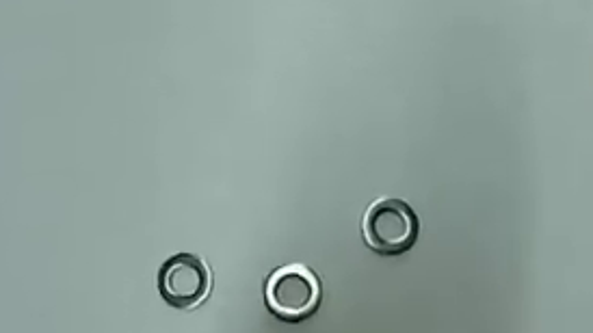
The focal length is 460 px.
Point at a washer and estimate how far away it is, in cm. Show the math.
Position in the image: (386, 206)
Edges: (390, 197), (390, 254)
Apparent size = 254 - 197 = 57 px
True size: about 2.0 cm
Distance = focal length * true size / apparent size = 460 * 2.0 / 57 = 16.1 cm
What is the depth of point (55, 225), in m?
0.170
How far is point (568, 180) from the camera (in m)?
0.147
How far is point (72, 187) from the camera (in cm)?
17.3
